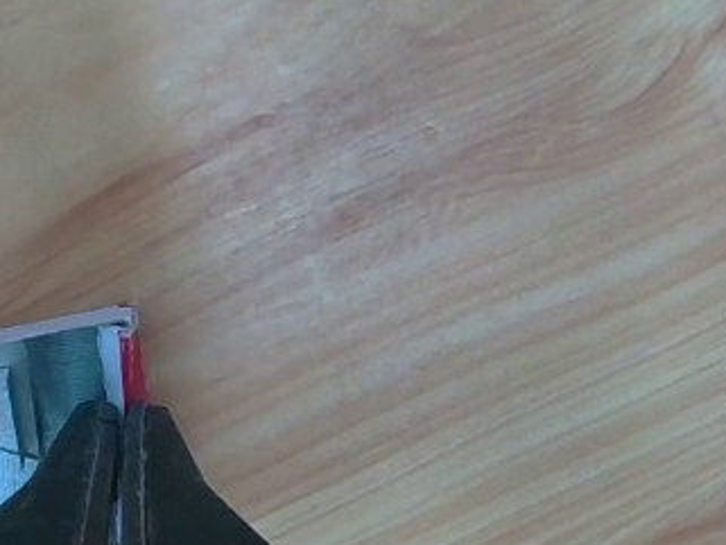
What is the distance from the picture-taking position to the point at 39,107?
0.435 ft

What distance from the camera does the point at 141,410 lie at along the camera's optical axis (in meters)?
0.136

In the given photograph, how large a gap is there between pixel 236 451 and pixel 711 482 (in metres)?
0.080

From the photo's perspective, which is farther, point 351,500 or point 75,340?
point 351,500

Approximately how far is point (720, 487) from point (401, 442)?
0.056m

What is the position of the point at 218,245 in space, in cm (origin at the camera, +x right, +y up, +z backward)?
(-2.2, 0.4, -14.5)

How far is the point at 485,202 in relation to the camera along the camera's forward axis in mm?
154

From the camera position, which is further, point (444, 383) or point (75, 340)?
point (444, 383)

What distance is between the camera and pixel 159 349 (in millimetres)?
146

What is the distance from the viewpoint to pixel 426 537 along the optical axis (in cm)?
16.7

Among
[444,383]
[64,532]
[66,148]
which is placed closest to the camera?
[64,532]

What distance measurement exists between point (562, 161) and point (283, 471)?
63 mm

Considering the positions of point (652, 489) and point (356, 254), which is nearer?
point (356, 254)

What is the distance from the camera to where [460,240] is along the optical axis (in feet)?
0.508

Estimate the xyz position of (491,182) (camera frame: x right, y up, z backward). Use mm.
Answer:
(18, 13, -154)

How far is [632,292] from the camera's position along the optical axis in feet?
0.541

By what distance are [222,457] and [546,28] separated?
0.080 m

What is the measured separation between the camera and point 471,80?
149 mm

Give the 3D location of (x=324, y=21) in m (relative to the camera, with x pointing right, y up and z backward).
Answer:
(-0.006, 0.035, -0.141)

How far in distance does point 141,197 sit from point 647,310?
0.267 feet

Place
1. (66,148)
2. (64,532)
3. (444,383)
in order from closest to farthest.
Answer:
1. (64,532)
2. (66,148)
3. (444,383)

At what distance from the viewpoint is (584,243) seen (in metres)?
0.161

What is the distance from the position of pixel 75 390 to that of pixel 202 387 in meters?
0.020
